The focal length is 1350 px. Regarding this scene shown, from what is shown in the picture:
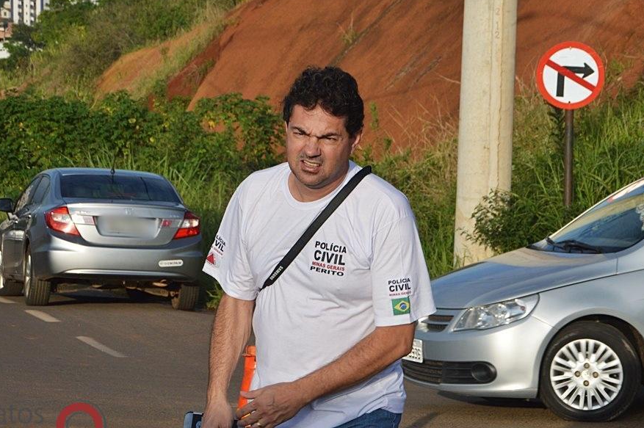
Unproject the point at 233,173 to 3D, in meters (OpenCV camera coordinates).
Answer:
(-1.53, -0.70, 23.35)

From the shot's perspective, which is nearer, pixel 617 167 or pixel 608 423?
pixel 608 423

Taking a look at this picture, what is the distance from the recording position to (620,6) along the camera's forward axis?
74.7 feet

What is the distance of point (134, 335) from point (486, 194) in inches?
154

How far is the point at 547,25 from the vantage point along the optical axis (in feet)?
79.7

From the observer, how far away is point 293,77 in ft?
106

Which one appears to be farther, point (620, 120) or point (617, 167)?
point (620, 120)

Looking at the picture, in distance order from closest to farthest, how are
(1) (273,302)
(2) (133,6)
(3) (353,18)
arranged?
(1) (273,302) → (3) (353,18) → (2) (133,6)

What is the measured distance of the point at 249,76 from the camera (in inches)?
1378

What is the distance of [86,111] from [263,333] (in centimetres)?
2333

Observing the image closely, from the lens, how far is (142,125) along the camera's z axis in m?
26.5

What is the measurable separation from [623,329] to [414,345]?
1.38 m

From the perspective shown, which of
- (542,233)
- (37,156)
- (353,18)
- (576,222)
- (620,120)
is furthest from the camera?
(353,18)

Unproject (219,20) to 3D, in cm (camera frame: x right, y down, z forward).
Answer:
(-310, -588, 4094)

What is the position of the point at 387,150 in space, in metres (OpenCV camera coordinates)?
(0.97, -0.94, 20.00)

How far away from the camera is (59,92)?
50001 mm

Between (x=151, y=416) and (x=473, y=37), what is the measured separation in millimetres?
6655

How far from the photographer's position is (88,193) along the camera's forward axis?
49.7 ft

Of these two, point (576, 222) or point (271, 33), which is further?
point (271, 33)

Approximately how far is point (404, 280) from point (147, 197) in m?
11.7

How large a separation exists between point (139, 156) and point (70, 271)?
11.4m

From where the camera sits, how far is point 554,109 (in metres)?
15.7

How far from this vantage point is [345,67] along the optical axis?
98.0 ft
